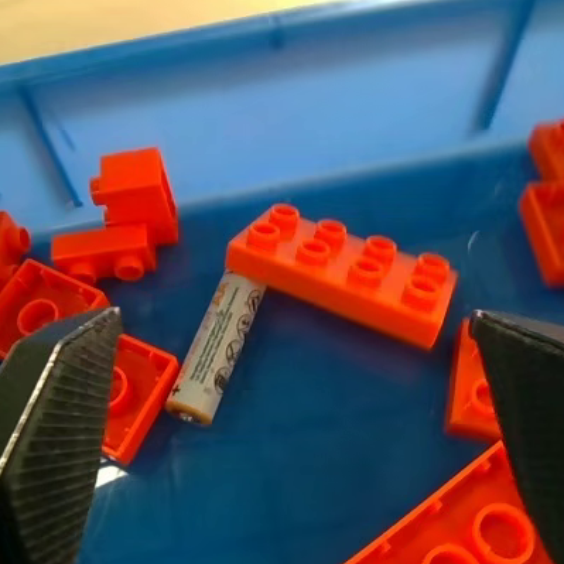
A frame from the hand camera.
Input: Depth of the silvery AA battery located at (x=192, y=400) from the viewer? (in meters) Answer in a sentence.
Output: Relative to the camera, the silvery AA battery located at (x=192, y=400) sits at a depth of 0.15 m.
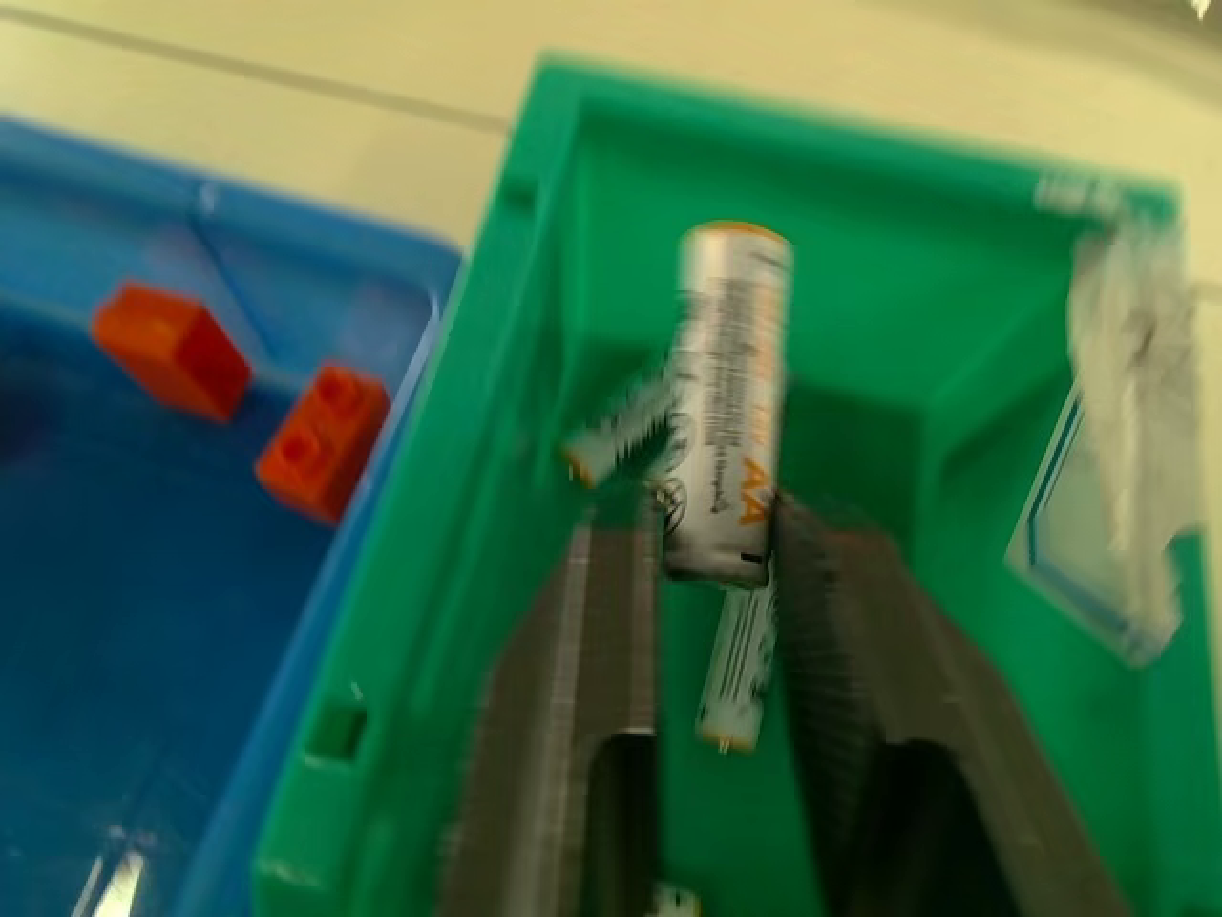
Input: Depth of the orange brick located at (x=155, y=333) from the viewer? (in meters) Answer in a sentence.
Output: Relative to the camera, the orange brick located at (x=155, y=333) sits at a depth of 0.18 m.
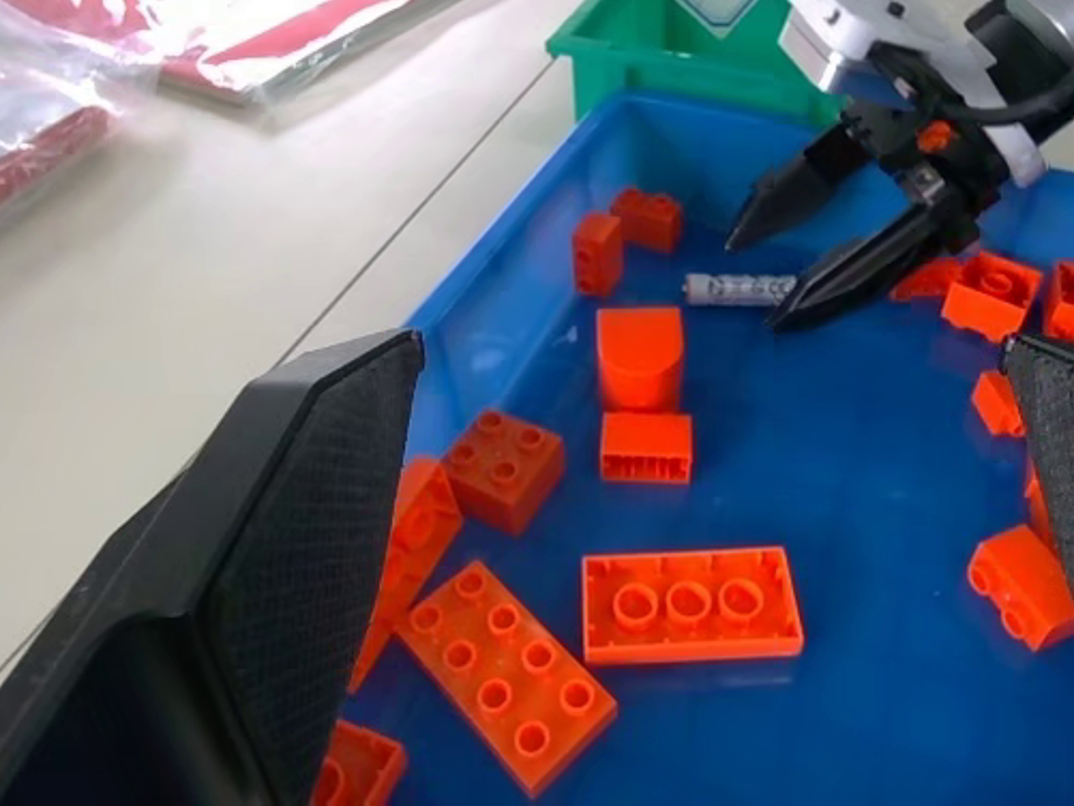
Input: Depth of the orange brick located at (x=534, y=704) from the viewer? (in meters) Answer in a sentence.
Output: Relative to the camera, the orange brick located at (x=534, y=704) sits at a depth of 0.22 m.
